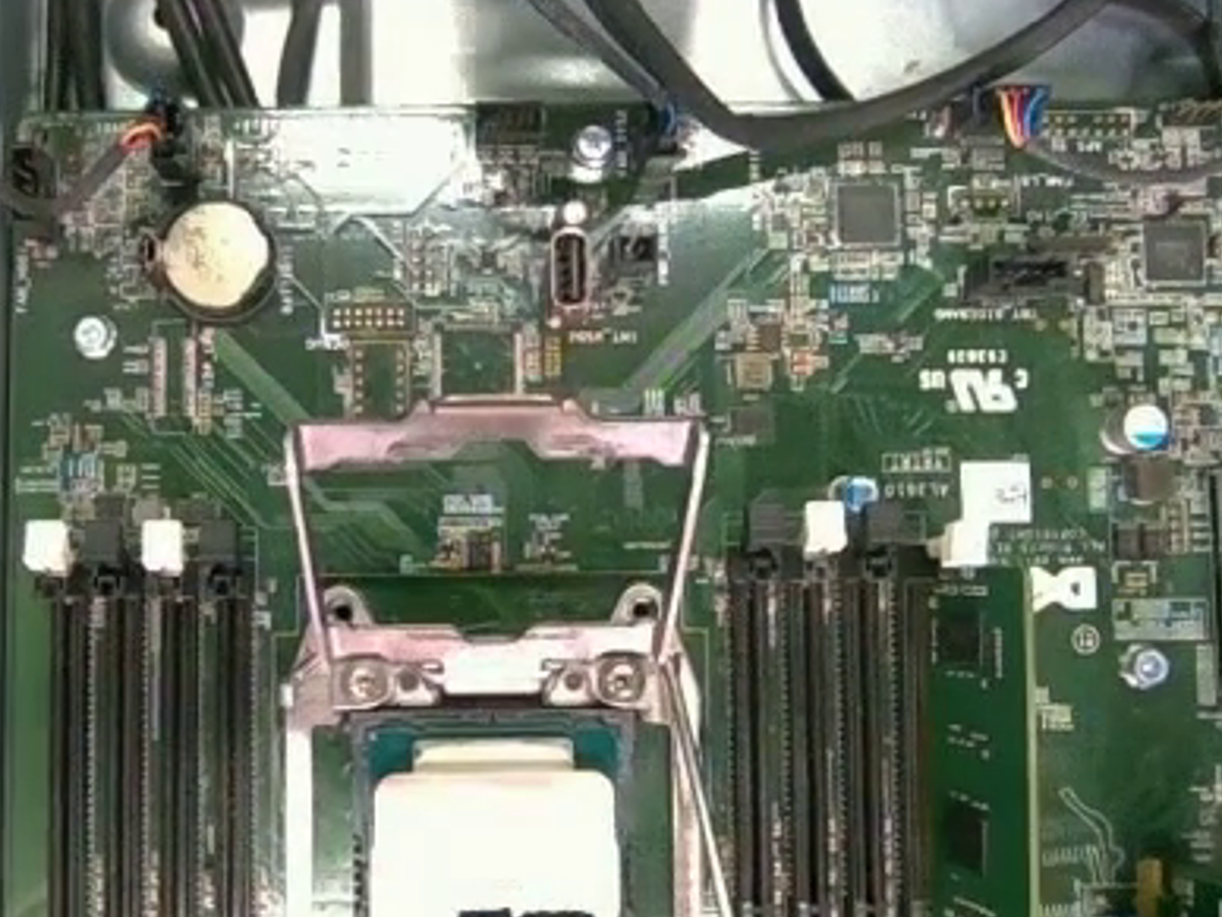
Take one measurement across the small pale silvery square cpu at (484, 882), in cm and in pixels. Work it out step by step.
Physical size: about 4.5 cm
Edges: (366, 882), (622, 882)
Size in the image = 622 - 366 = 256 px
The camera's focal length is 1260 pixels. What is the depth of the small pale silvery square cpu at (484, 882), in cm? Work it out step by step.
Distance = focal length * physical size / size in the image = 1260 * 4.5 / 256 = 22.1 cm
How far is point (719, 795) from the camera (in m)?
0.23
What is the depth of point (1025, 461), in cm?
23.2
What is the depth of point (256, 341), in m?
0.24
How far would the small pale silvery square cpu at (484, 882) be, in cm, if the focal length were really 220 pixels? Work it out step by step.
Distance = focal length * physical size / size in the image = 220 * 4.5 / 256 = 3.9 cm
